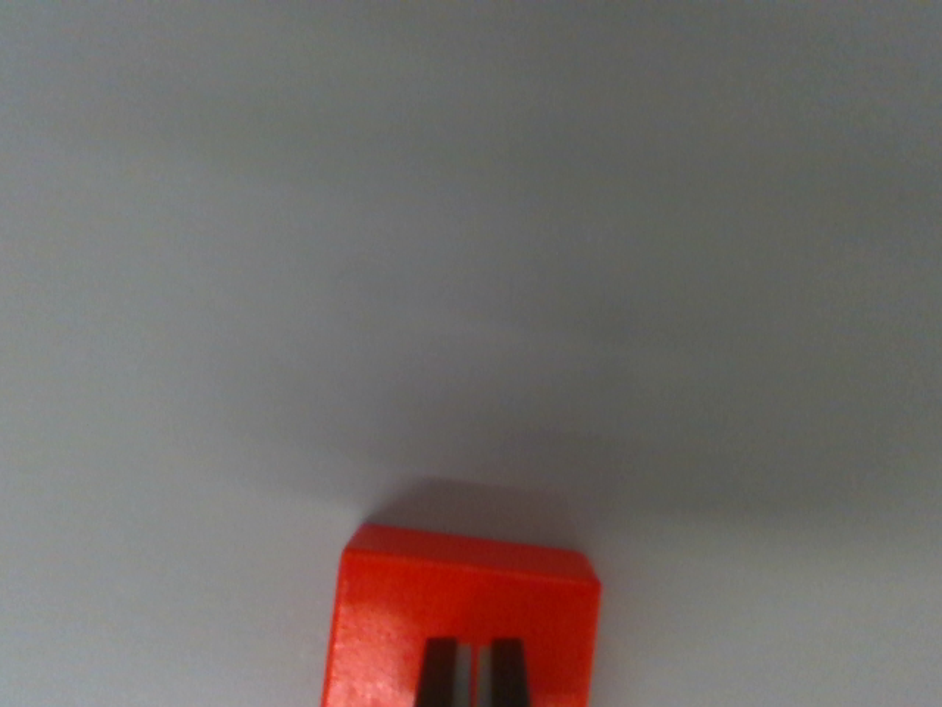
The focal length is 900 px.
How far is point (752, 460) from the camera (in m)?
0.168
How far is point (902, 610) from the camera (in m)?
0.169
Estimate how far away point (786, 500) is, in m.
0.168
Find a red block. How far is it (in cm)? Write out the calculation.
Location: (409, 585)
Edges: (334, 613), (593, 646)
Size in the image = sqrt((593 - 334)^2 + (646 - 613)^2) = 261 px
Real size: about 4.3 cm
Distance = focal length * real size / size in the image = 900 * 4.3 / 261 = 14.8 cm
